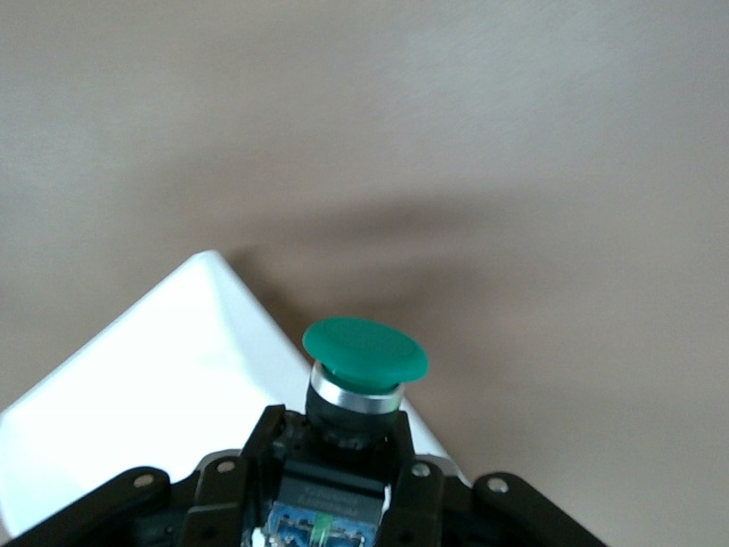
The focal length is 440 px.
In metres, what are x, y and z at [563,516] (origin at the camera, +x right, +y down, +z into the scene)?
(0.044, 0.054, 0.098)

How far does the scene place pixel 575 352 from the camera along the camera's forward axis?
364mm

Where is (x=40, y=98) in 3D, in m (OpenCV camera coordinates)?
(-0.279, -0.151, 0.373)

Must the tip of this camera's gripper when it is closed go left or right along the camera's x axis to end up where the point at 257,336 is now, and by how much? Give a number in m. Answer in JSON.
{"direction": "left", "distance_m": 0.069}

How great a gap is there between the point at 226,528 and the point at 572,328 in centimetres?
33.4

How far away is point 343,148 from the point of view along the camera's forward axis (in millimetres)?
344

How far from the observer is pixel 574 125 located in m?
0.312

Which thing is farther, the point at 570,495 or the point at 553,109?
the point at 570,495

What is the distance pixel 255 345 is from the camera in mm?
326

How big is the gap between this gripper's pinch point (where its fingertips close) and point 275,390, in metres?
0.184

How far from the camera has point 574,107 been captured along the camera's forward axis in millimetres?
309

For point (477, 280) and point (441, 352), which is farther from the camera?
point (441, 352)

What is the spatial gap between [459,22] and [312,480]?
0.305 meters

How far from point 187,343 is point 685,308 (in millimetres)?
388

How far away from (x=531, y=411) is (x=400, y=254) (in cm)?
18.3

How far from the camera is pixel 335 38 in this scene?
32.0cm

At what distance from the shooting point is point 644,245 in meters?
0.330

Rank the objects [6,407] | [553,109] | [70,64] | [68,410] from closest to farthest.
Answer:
[553,109] → [70,64] → [68,410] → [6,407]

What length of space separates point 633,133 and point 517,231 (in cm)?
10.3

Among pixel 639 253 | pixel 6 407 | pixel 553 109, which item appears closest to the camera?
pixel 553 109

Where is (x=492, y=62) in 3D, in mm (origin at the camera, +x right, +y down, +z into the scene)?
(88, -150, 308)

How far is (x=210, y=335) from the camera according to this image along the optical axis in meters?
0.334

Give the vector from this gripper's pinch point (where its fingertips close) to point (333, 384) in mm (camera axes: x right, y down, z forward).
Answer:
(1, -29, -41)

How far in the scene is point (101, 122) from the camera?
0.371 meters

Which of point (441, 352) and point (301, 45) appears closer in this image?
point (301, 45)

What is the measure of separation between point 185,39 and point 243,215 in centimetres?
14.2

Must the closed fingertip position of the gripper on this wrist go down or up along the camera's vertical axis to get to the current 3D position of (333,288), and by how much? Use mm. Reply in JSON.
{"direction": "up", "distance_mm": 48}
